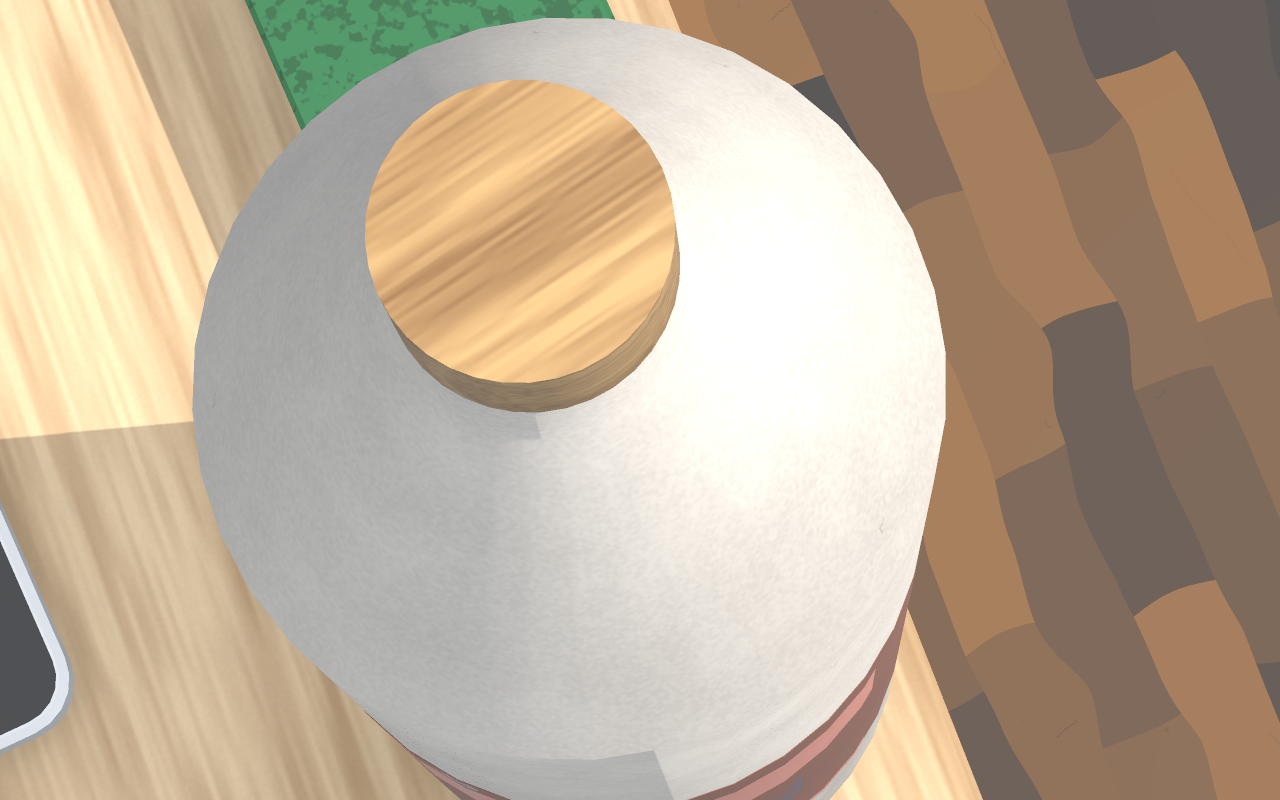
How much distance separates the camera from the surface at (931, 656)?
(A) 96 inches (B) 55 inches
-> B
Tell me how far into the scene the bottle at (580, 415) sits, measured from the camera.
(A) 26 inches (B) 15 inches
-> B
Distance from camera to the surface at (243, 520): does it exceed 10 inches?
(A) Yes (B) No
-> A
